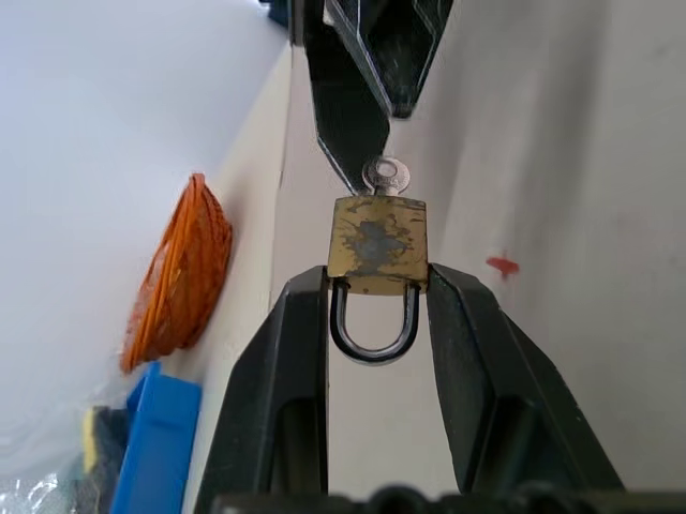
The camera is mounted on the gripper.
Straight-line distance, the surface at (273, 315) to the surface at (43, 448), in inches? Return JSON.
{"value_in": 19.3}
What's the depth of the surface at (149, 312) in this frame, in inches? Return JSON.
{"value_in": 17.1}
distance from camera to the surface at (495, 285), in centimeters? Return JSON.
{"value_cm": 14.5}
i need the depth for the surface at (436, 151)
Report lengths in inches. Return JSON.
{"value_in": 7.9}
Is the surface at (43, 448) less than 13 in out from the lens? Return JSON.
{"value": false}
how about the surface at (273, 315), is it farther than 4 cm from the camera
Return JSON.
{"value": true}
